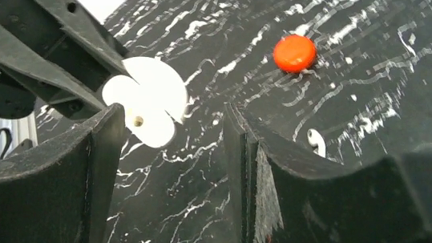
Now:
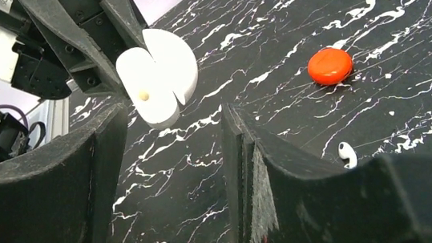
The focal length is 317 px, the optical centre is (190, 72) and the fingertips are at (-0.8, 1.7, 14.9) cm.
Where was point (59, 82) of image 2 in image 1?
[20, 103]
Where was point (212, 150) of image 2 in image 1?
[187, 144]
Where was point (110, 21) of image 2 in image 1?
[77, 44]
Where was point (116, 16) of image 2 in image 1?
[86, 43]
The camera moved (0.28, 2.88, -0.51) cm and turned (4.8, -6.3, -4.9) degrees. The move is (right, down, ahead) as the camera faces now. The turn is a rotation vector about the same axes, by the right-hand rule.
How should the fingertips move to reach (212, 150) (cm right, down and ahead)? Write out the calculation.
Match in image 1: (187, 144)
Lens distortion: small
Without the rotation = (187, 144) rotated by (-4.8, 6.3, 4.9) degrees = (215, 174)
Parallax in y = 174 - 150 = 24 px
Pixels from centre = 174 - 72 = 102 px
Depth = (focal length · move down - pixels from centre · move ahead) / parallax = (317 · 2.88 - 102 · (-0.51)) / 24 = (912.96 - (-52.02)) / 24 = 964.98 / 24 = 40.2 cm
Right of the camera = (x - centre x) · depth / focal length = (212 - 190) · 40.2 / 317 = 2.8 cm
Down from the camera = (y - centre y) · depth / focal length = (150 - 72) · 40.2 / 317 = 9.9 cm
From the fingertips = (right, down, depth) - fingertips = (2.8, 9.9, 40.2) - (-0.8, 1.7, 14.9) = (3.6, 8.2, 25.3) cm
Would the fingertips close on that exact spot? no
